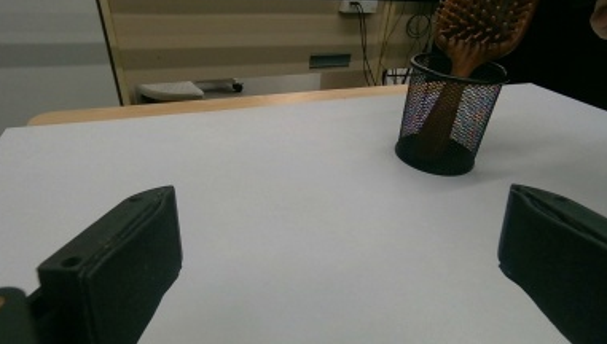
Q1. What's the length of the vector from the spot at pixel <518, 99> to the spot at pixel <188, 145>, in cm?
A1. 52.3cm

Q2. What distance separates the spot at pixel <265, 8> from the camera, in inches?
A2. 54.2in

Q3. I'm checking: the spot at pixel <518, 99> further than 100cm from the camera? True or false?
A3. False

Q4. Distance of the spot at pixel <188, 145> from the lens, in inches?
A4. 14.0in

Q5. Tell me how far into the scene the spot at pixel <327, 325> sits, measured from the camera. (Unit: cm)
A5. 19.2cm

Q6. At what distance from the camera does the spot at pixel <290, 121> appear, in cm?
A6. 42.5cm

